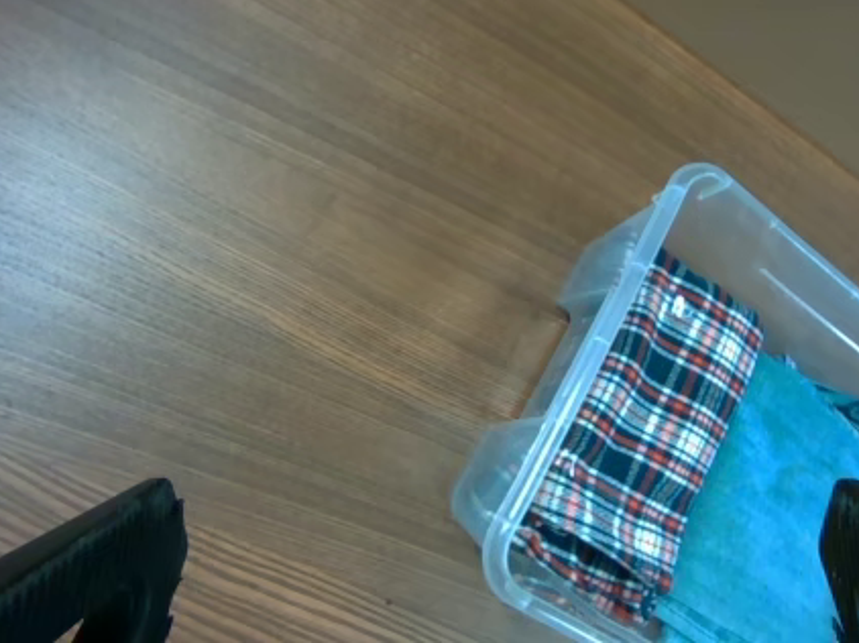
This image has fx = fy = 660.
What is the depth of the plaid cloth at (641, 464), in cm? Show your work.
Real size ~ 22.5 cm
Opposite edges: (578, 590), (726, 296)
Size in the image = sqrt((726 - 578)**2 + (590 - 296)**2) = 329 px
Depth = focal length * real size / size in the image = 660 * 22.5 / 329 = 45.1 cm
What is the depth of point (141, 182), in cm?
41.0
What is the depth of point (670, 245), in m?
0.465
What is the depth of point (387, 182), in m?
0.468
